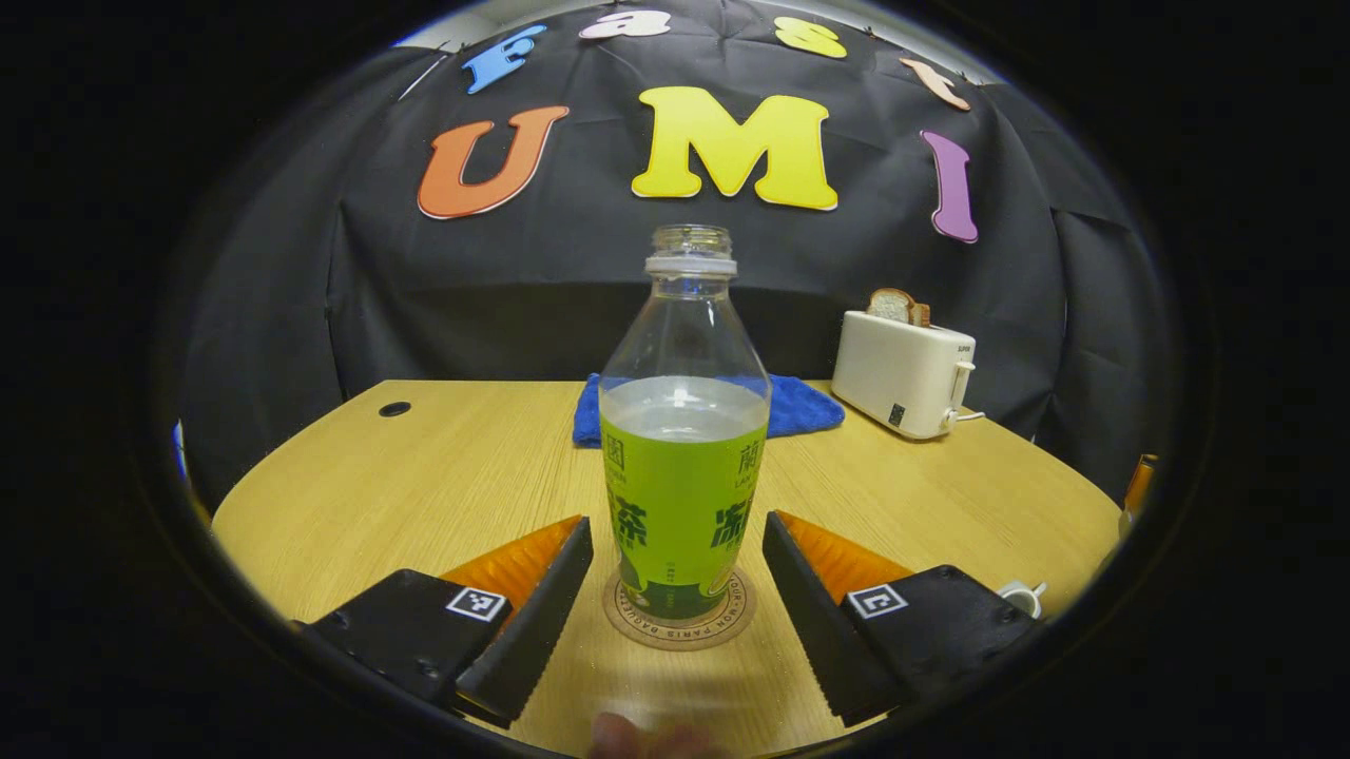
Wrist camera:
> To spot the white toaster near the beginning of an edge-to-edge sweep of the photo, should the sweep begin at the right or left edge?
Right
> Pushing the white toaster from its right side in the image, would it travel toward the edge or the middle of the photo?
The middle
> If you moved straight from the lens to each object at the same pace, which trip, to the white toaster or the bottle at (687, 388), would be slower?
The white toaster
